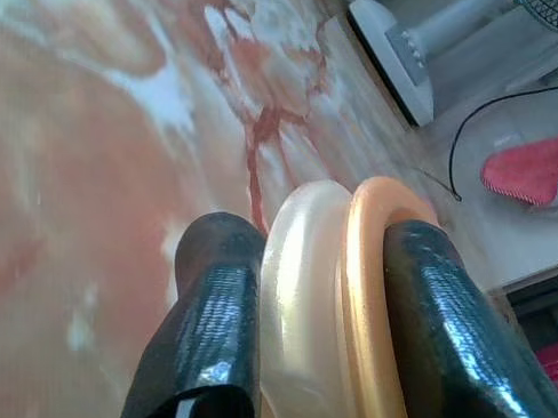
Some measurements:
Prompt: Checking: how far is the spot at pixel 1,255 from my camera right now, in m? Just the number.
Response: 0.10

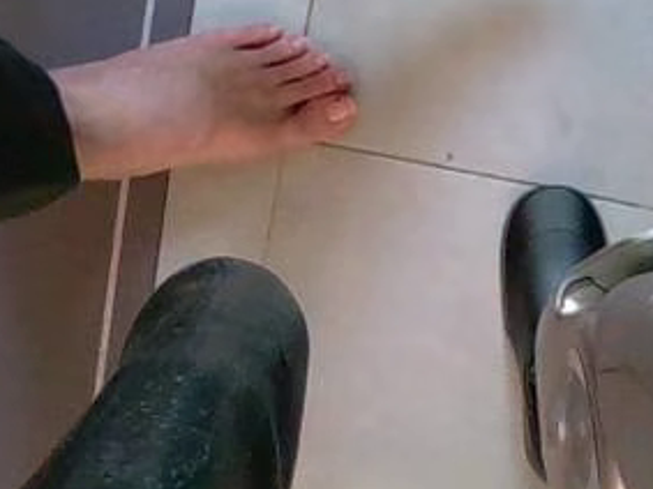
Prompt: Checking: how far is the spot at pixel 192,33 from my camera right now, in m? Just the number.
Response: 0.65

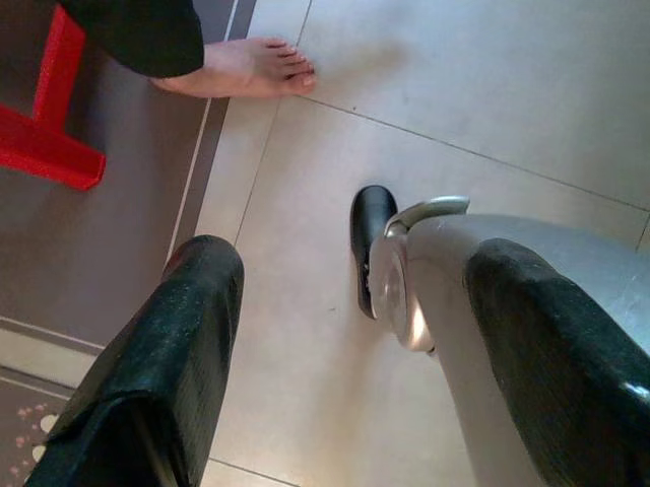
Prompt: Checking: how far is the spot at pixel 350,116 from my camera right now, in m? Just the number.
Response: 0.62

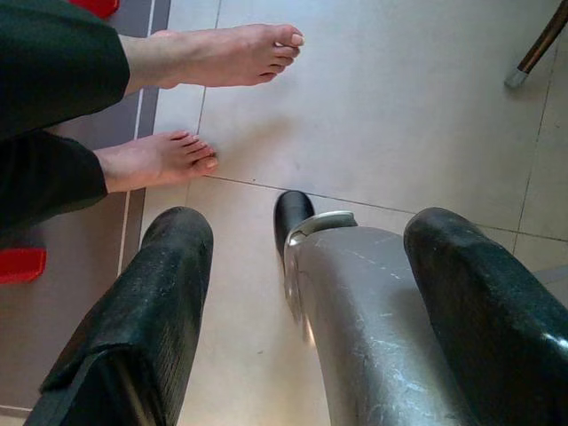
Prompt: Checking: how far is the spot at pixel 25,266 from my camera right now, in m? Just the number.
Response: 0.57

